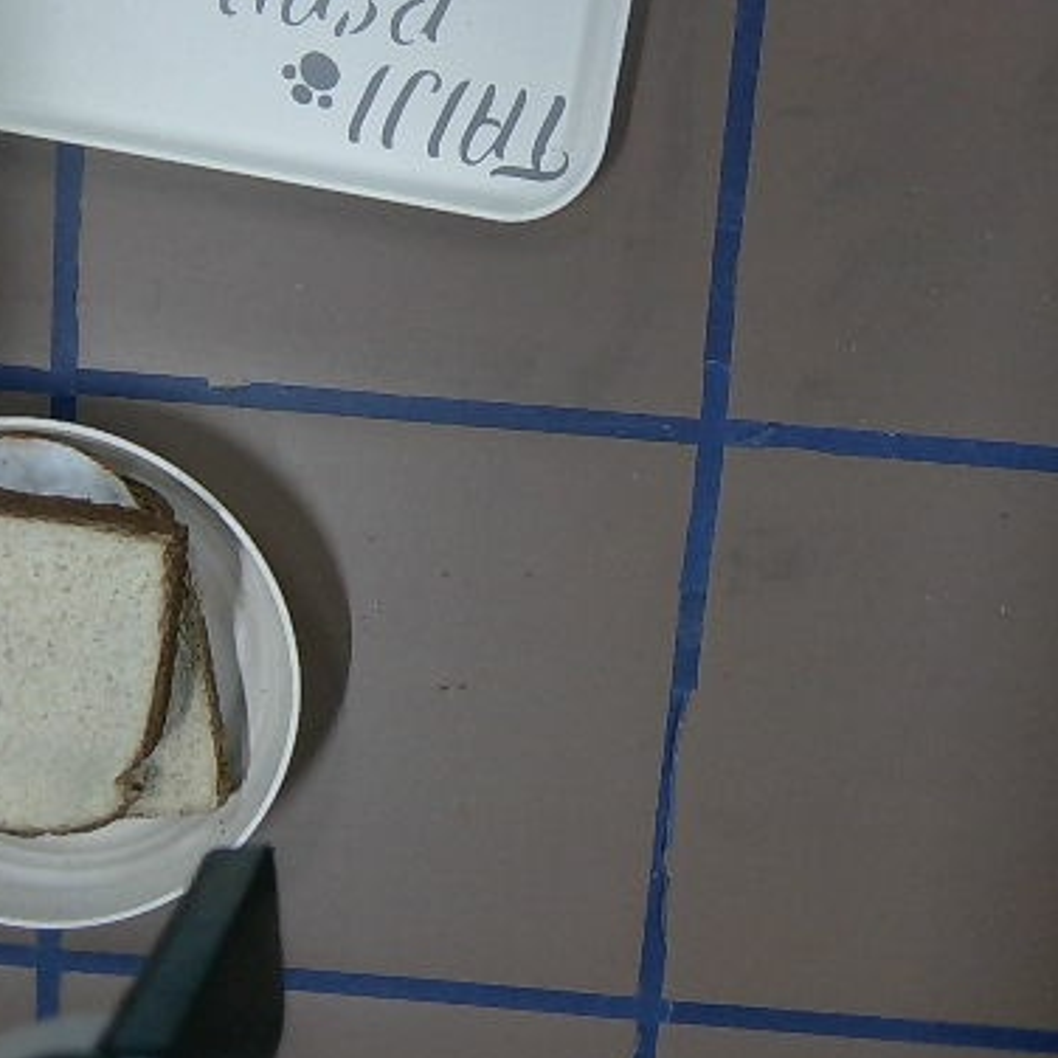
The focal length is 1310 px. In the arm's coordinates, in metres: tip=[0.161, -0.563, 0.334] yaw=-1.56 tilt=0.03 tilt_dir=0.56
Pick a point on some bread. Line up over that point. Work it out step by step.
Bread: pixel (23, 609)
Going straight down, the gripper lands at: (618, 469)
Error right in the image ≈ -0.211 m
Error up in the image ≈ -0.039 m
Image right, in the arm's axes = (cos(yaw), sin(yaw)) = (cos(-1.56), sin(-1.56)) = (0.011, -1.000)
Image up, in the arm's axes = (-sin(yaw), cos(yaw)) = (1.000, 0.011)
Move = error right · image right + error up · image up = -0.211 · (0.011, -1.000) + (-0.039) · (1.000, 0.011) = (-0.041, 0.211) m
Target = tip + move = (0.161, -0.563) + (-0.041, 0.211) = (0.120, -0.352) m
Distance to move = √((-0.041)² + 0.211²) = 0.215 m
Lined up before the move (within 0.02 m)? 0.215 ≥ 0.02, so no
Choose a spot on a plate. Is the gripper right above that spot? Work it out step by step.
Plate: pixel (111, 873)
Going straight down, the gripper lands at: (618, 469)
Error right in the image ≈ -0.203 m
Error up in the image ≈ -0.156 m
Image right, in the arm's axes = (cos(yaw), sin(yaw)) = (cos(-1.56), sin(-1.56)) = (0.011, -1.000)
Image up, in the arm's axes = (-sin(yaw), cos(yaw)) = (1.000, 0.011)
Move = error right · image right + error up · image up = -0.203 · (0.011, -1.000) + (-0.156) · (1.000, 0.011) = (-0.158, 0.201) m
Target = tip + move = (0.161, -0.563) + (-0.158, 0.201) = (0.003, -0.362) m
Distance to move = √((-0.158)² + 0.201²) = 0.256 m
Lined up (within 0.02 m)? 0.256 ≥ 0.02, so no
